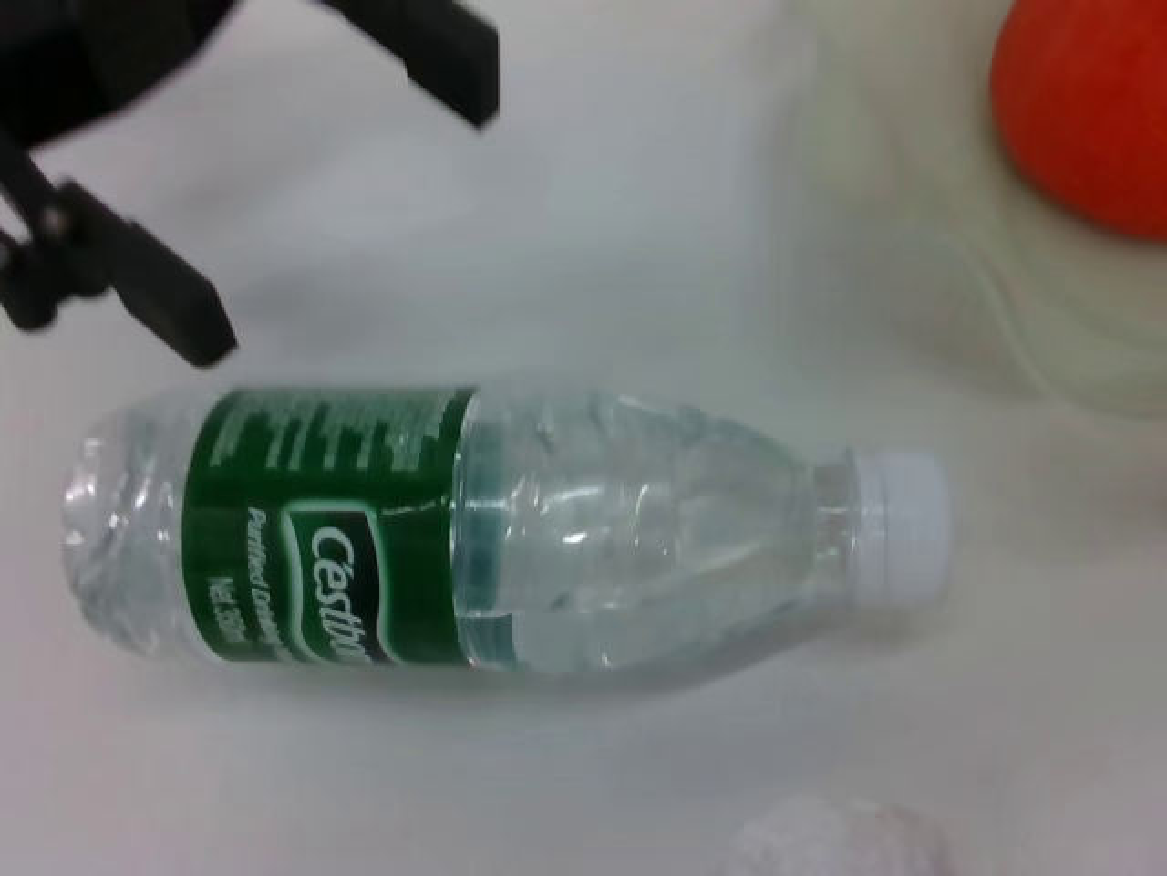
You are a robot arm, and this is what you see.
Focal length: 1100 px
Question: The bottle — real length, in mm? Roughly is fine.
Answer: 178 millimetres

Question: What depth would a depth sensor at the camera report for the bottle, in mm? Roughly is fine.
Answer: 214 millimetres

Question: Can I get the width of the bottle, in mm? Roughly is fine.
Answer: 59 millimetres

